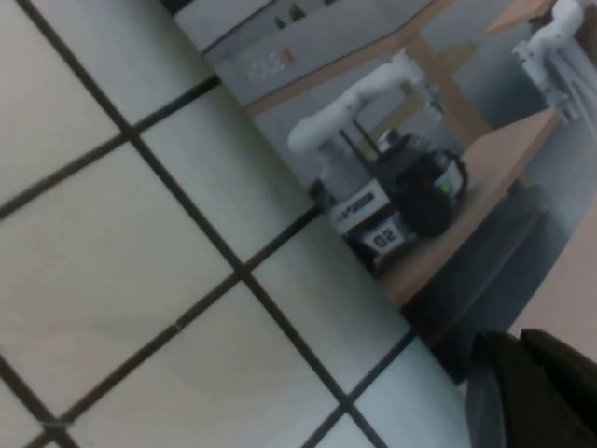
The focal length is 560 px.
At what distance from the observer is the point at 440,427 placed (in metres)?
0.153

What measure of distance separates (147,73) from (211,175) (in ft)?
0.091

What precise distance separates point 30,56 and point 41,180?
0.028m

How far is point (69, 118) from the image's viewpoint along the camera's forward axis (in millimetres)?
125

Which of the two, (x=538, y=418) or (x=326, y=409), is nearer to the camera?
(x=538, y=418)

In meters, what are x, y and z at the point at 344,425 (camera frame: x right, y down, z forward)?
(0.012, 0.047, 0.142)

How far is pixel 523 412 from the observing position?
0.268 feet

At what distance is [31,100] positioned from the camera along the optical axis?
12.2 cm

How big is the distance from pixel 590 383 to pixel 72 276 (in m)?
0.099

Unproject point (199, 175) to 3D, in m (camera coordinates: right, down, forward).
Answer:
(-0.023, -0.015, 0.135)

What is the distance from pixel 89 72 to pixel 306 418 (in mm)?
95

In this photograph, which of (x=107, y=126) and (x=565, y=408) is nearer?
(x=565, y=408)

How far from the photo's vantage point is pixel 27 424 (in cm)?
11.3

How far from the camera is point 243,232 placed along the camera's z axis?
0.137 meters

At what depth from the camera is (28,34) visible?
0.409 feet

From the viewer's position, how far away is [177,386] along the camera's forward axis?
0.124 m

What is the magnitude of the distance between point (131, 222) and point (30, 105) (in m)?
0.032

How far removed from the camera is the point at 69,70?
127mm

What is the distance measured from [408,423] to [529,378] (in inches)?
2.56

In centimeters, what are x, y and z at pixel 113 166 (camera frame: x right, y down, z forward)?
(-4.1, -1.6, 12.7)

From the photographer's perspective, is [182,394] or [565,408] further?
[182,394]
